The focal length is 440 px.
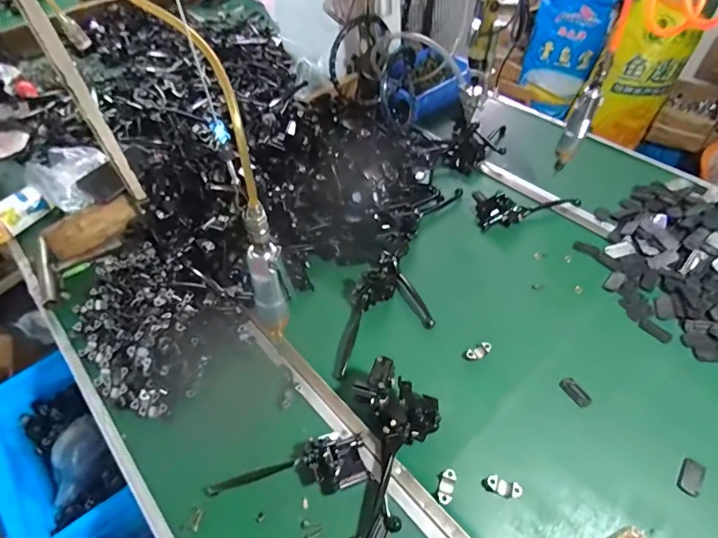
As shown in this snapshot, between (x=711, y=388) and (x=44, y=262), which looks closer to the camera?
(x=711, y=388)

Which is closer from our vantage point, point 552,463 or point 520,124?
point 552,463

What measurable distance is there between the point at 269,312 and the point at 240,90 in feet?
3.387

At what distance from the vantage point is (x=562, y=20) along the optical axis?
6.732 ft

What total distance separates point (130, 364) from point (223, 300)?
190 mm

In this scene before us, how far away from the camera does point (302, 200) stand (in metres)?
0.928

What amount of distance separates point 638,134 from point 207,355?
7.432ft

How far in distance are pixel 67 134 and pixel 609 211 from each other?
140.3 cm

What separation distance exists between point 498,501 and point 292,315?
46.5 cm

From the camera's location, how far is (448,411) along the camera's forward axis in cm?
69.3

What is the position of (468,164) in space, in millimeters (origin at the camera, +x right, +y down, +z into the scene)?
(263, -251, 1050)

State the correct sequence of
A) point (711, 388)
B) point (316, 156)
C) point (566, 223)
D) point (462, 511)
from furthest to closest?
point (316, 156) → point (566, 223) → point (711, 388) → point (462, 511)

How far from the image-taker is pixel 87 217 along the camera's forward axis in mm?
950

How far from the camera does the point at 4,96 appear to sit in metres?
1.333

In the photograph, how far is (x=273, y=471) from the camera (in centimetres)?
64.8

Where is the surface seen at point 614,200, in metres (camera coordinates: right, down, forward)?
(0.559, -0.151, 0.957)

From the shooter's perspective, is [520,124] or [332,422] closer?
[332,422]

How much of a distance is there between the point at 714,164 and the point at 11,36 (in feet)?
9.274

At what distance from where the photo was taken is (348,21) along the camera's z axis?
1.039 metres

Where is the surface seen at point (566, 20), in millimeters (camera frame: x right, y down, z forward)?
(963, -1153, 2035)

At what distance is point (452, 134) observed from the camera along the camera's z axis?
115.0 centimetres

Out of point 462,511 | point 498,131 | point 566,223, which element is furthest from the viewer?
point 498,131

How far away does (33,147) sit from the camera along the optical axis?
4.249 feet
